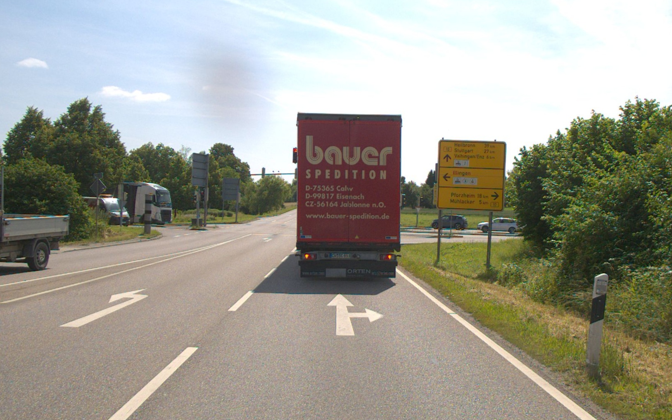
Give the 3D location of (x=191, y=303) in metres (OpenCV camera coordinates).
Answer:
(-2.52, 1.55, 11.63)

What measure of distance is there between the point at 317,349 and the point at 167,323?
2.68 metres

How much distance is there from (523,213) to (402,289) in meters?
12.9

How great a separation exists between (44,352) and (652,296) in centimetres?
969

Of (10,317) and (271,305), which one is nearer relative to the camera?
(10,317)

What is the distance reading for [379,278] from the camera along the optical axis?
55.8ft

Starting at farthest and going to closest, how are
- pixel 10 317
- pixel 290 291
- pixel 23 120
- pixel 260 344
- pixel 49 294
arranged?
pixel 23 120 > pixel 290 291 > pixel 49 294 > pixel 10 317 > pixel 260 344

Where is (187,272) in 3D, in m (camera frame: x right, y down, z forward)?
(-3.99, 1.59, 17.94)

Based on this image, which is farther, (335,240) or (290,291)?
(335,240)

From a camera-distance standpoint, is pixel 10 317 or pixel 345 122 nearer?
pixel 10 317

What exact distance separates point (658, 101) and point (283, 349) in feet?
58.5

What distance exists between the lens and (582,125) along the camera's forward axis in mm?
21192

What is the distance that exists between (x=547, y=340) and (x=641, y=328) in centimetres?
348

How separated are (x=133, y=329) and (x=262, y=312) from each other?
254 centimetres

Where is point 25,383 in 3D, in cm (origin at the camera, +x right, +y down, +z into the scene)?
(-275, 147, 594)

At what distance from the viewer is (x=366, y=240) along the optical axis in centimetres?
1608

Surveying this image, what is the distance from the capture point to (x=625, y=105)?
67.0 feet

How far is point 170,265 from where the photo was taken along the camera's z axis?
65.4ft

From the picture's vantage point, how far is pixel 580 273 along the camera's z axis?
14.8 meters

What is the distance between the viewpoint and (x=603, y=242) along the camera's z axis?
14.9 m

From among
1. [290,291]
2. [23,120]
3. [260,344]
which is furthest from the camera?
[23,120]

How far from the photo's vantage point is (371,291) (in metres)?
14.0

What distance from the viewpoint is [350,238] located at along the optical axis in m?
16.1
